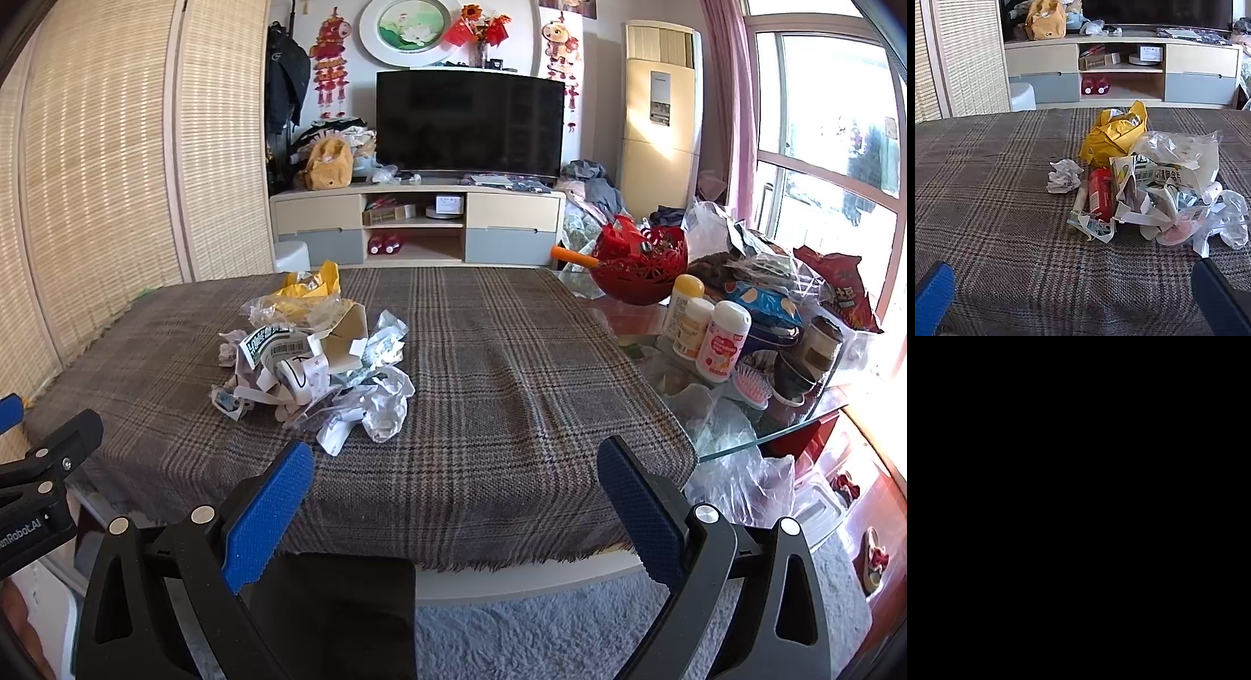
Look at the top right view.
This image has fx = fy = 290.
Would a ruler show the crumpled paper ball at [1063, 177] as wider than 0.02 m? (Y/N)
Y

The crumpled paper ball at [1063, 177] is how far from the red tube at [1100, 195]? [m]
0.068 m

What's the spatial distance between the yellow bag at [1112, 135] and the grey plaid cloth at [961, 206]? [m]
0.242 m

